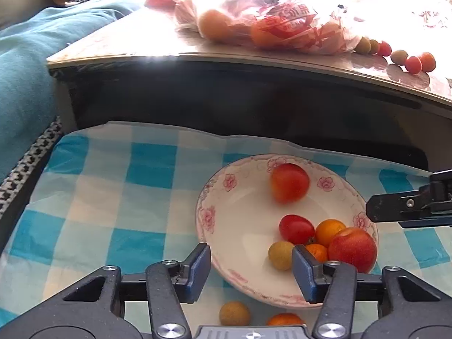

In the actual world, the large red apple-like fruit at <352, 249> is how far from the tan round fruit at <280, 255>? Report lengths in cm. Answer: 6.3
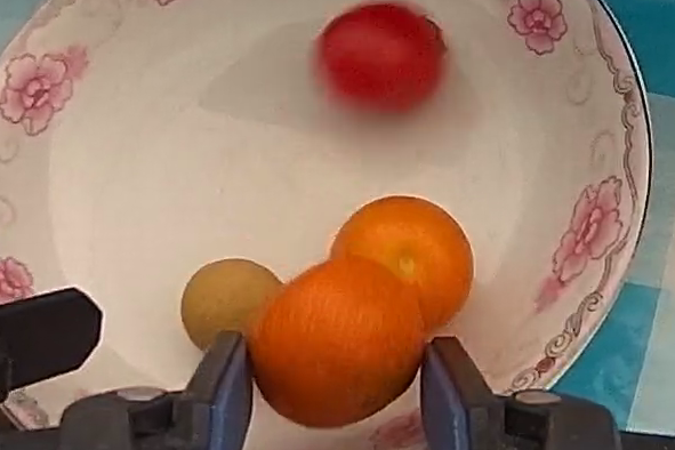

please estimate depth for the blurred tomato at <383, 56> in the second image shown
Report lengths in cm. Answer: 21.9
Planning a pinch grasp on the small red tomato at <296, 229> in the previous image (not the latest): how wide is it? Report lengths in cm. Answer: 3.5
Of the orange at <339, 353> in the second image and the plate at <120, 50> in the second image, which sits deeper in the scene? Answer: plate
